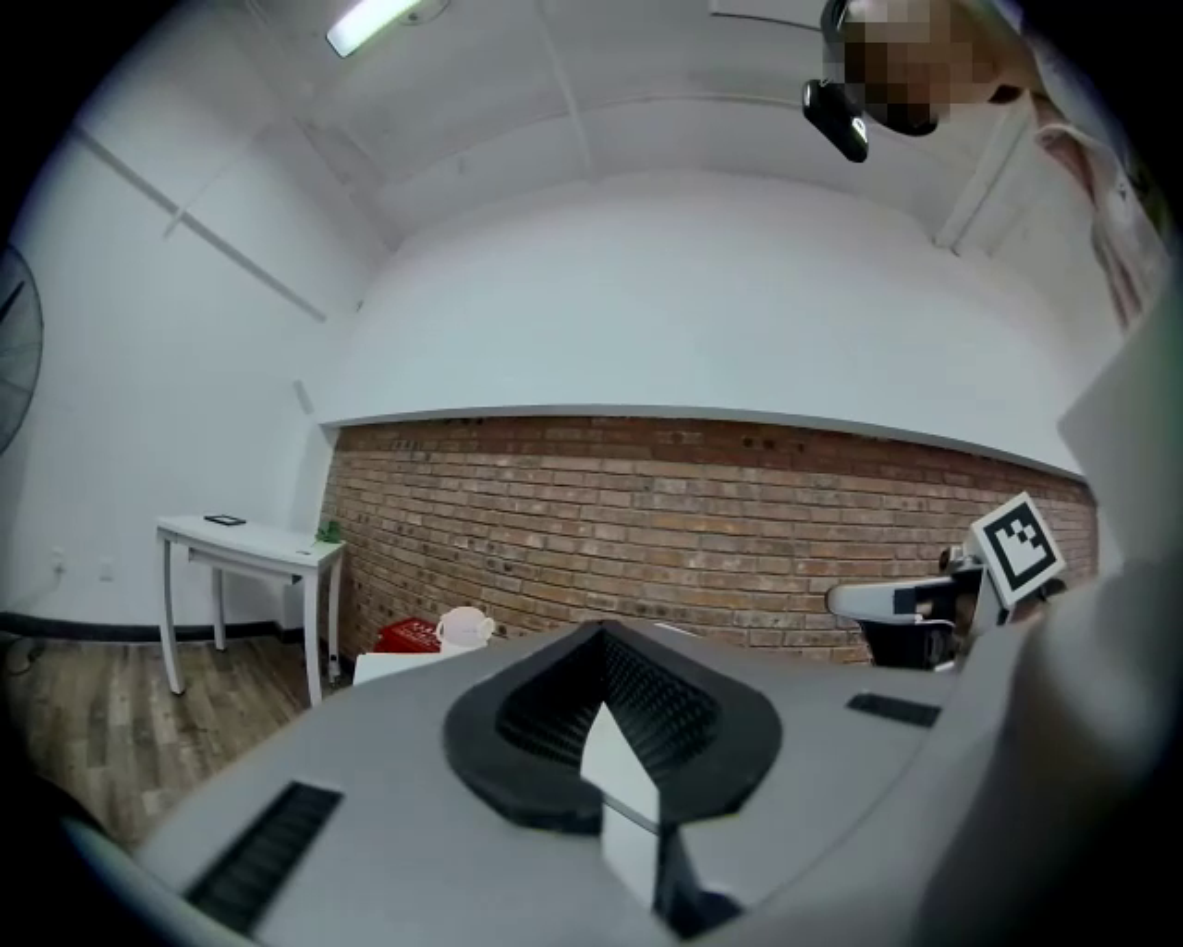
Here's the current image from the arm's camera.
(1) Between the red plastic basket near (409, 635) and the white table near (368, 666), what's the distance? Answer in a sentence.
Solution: The red plastic basket near (409, 635) and the white table near (368, 666) are 69.1 centimetres apart.
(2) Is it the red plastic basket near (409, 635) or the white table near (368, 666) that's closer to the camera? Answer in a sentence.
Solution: Of the red plastic basket near (409, 635) and the white table near (368, 666), the one in front from the camera's view is the white table.
